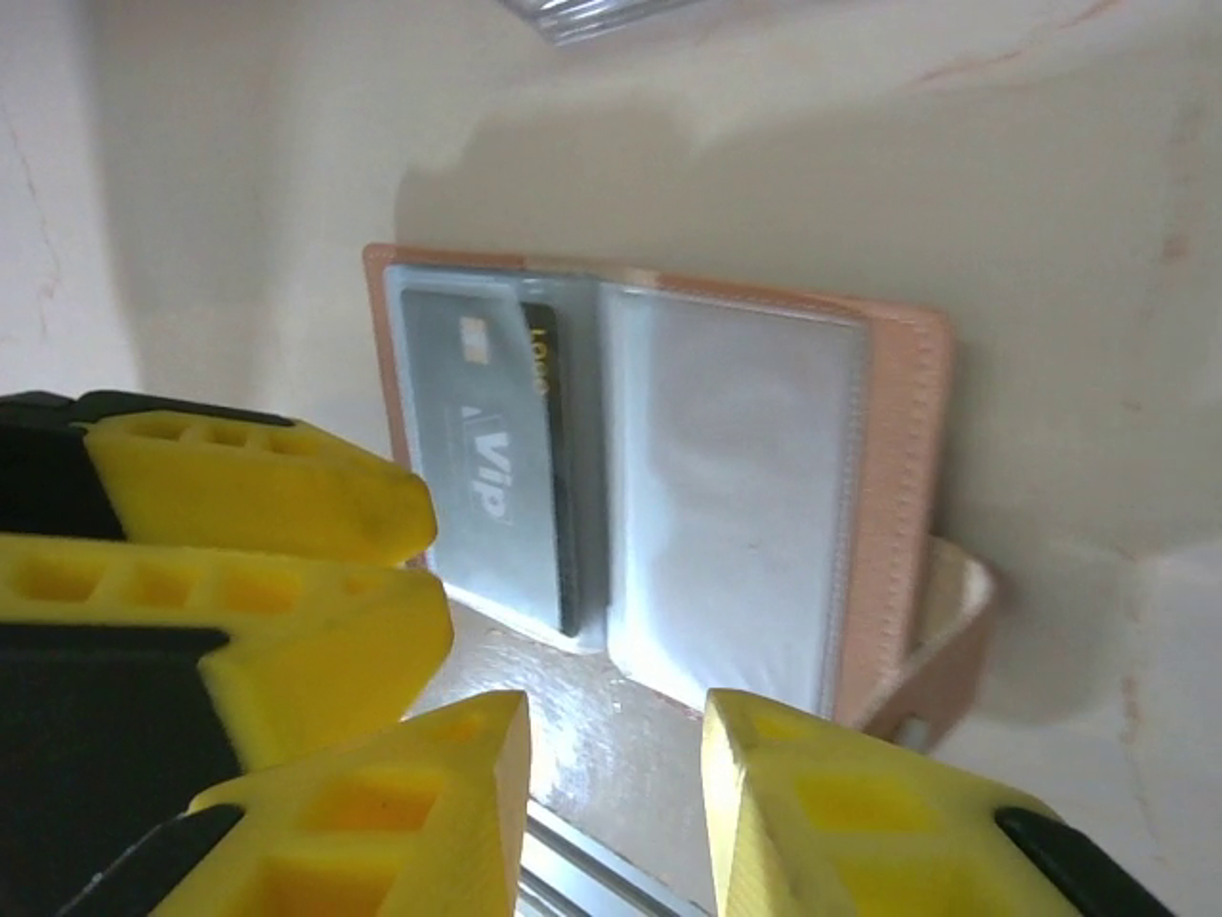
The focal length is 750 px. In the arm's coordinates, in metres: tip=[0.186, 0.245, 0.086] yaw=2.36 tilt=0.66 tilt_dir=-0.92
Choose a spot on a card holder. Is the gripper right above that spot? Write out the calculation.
Card holder: pixel (659, 478)
Spot straight below the gripper: (827, 535)
Gap right in the image ≈ -0.037 m
Gap up in the image ≈ 0.002 m
Image right, in the arm's axes = (cos(yaw), sin(yaw)) = (cos(2.36), sin(2.36)) = (-0.710, 0.704)
Image up, in the arm's axes = (-sin(yaw), cos(yaw)) = (-0.704, -0.710)
Move = gap right · image right + gap up · image up = -0.037 · (-0.710, 0.704) + 0.002 · (-0.704, -0.710) = (0.025, -0.027) m
Target = tip + move = (0.186, 0.245) + (0.025, -0.027) = (0.211, 0.218) m
Length of the move = √(0.025² + (-0.027)²) = 0.037 m
Lined up (within 0.02 m)? 0.037 ≥ 0.02, so no
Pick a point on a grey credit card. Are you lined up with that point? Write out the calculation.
Grey credit card: pixel (487, 478)
Spot straight below the gripper: (827, 535)
Gap right in the image ≈ -0.086 m
Gap up in the image ≈ -0.009 m (as if seen from straight overhead; perspective puts the point's pixel above the landing spot)
Image right, in the arm's axes = (cos(yaw), sin(yaw)) = (cos(2.36), sin(2.36)) = (-0.710, 0.704)
Image up, in the arm's axes = (-sin(yaw), cos(yaw)) = (-0.704, -0.710)
Move = gap right · image right + gap up · image up = -0.086 · (-0.710, 0.704) + (-0.009) · (-0.704, -0.710) = (0.067, -0.054) m
Target = tip + move = (0.186, 0.245) + (0.067, -0.054) = (0.253, 0.191) m
Length of the move = √(0.067² + (-0.054)²) = 0.086 m
Lined up (within 0.02 m)? 0.086 ≥ 0.02, so no
